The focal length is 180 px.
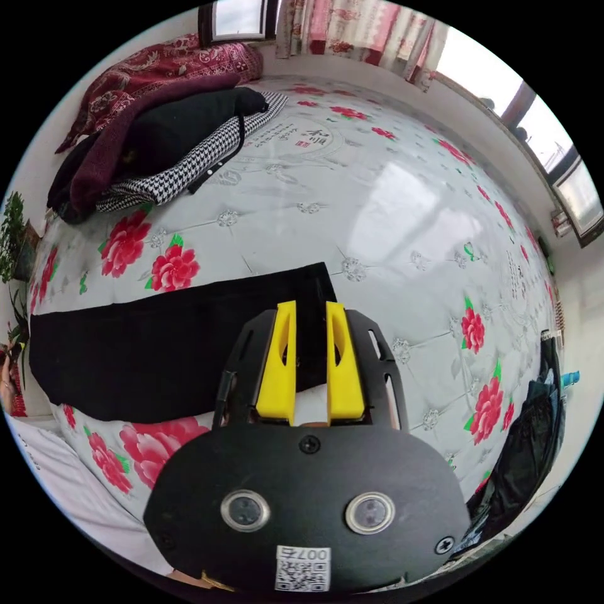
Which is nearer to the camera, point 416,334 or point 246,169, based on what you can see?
point 416,334

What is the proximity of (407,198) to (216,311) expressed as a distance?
427 millimetres

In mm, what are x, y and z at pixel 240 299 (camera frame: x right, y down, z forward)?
(-81, -12, 223)

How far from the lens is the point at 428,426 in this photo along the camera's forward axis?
19.7 cm

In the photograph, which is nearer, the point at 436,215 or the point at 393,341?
the point at 393,341

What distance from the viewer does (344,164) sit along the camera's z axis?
1.016 feet

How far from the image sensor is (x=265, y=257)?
0.783ft

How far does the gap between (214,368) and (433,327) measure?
1.064 feet

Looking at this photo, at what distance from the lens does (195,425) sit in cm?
17.6

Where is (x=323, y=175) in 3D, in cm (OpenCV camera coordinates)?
(4.1, -26.2, 29.2)

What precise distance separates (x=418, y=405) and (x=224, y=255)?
361 mm

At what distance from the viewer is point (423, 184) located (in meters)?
0.327

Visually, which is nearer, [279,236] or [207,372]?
[207,372]

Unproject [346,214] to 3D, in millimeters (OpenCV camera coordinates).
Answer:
(75, -157, 269)

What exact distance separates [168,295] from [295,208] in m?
0.237

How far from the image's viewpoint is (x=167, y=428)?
0.551ft

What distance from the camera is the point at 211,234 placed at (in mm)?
242

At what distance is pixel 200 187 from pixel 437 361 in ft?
1.727

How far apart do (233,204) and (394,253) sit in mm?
285

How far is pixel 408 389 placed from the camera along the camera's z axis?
0.687ft

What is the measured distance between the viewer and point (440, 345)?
0.752 ft
